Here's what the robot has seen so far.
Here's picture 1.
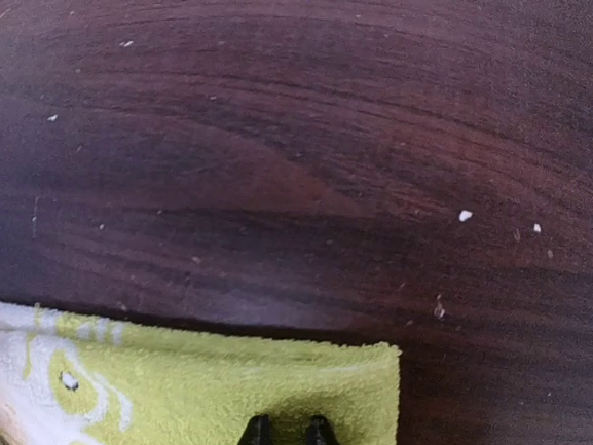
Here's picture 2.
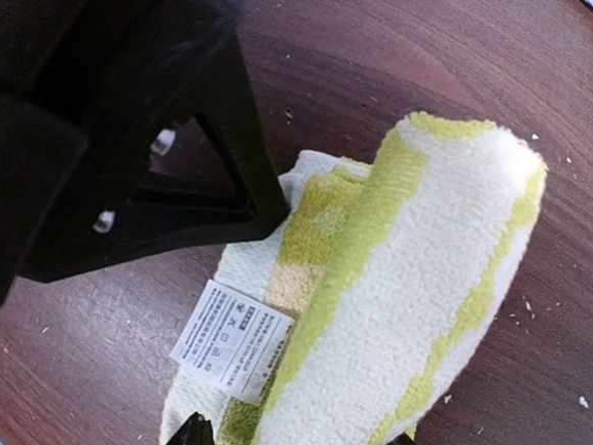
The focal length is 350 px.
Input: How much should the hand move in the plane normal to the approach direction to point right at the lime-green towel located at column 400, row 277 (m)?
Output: 0.024 metres right and 0.051 metres up
